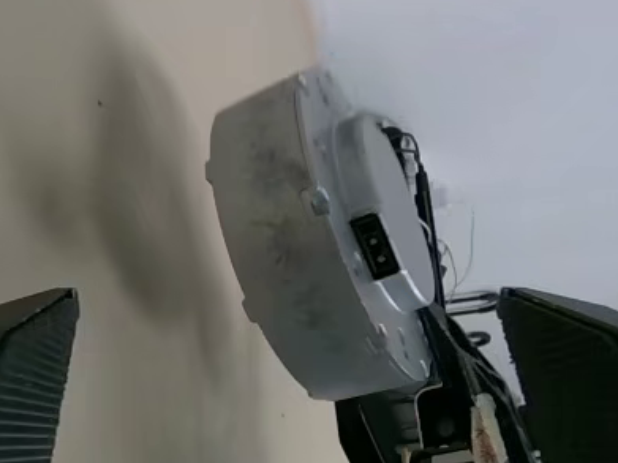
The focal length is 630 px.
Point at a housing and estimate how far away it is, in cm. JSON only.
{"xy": [301, 239], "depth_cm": 13.1}
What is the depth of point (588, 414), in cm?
7.7
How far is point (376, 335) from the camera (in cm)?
13.1
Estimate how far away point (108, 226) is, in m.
0.173
